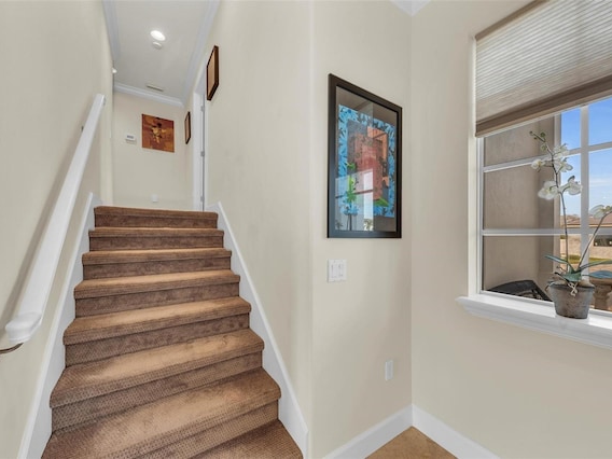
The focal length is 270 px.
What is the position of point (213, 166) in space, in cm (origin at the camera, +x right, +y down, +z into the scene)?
(-109, -75, 329)

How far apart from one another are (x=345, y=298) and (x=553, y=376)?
97 cm

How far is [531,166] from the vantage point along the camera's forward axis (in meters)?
1.30

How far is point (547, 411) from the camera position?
3.88 ft

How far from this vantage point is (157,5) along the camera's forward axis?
9.55 feet

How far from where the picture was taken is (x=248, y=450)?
136 centimetres

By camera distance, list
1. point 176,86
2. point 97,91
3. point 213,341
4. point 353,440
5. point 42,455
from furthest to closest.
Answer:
point 176,86, point 97,91, point 213,341, point 353,440, point 42,455

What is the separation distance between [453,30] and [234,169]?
6.13ft

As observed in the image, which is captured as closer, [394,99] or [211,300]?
[394,99]

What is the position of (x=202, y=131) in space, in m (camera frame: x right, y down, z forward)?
(-1.50, -1.42, 4.04)

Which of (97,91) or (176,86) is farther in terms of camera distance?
(176,86)

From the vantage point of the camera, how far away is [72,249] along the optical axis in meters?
1.79

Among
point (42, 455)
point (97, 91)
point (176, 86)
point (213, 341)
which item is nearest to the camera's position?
point (42, 455)

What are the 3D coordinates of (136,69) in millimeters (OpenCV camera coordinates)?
(-2447, -2317, 4066)

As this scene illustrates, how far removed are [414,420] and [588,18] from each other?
224 centimetres

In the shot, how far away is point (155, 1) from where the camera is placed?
2.86m

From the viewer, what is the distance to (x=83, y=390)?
4.31 ft

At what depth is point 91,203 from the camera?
2.31 metres

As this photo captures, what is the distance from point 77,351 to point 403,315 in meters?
1.86

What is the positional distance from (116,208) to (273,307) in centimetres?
178

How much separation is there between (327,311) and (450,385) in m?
0.89

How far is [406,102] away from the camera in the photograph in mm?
1734
